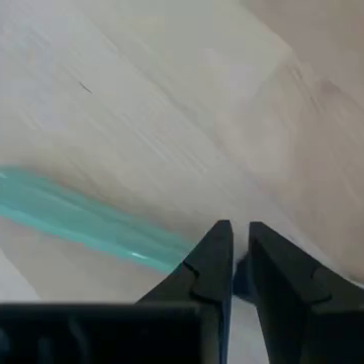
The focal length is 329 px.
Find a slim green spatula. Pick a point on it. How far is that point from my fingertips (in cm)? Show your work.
Where the fingertips would meet: pixel (243, 237), depth ≈ 10.9 cm
Slim green spatula: pixel (77, 219), depth ≈ 12.8 cm
Forward = object depth - fingertip depth = 12.8 - 10.9 = 1.9 cm
Right of the fingertips ≈ -6.3 cm
Down from the fingertips ≈ -0.4 cm
Straight-line distance = sqrt(forward^2 + right^2 + down^2) = sqrt(1.9^2 + (-6.3)^2 + (-0.4)^2) = 6.6 cm
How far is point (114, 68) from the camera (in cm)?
13.5
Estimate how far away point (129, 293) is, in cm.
12.8
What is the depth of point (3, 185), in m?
0.134
